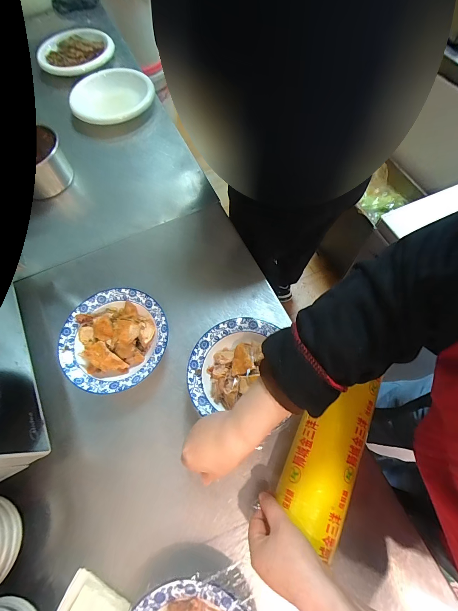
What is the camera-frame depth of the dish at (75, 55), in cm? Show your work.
Opposite edges: (37, 63), (114, 43)
Physical size across the line of sight: about 22.1 cm
Apparent size = sqrt((114 - 37)^2 + (63 - 43)^2) = 80 px
Focal length: about 290 px
Depth = focal length * physical size / apparent size = 290 * 22.1 / 80 = 80.1 cm
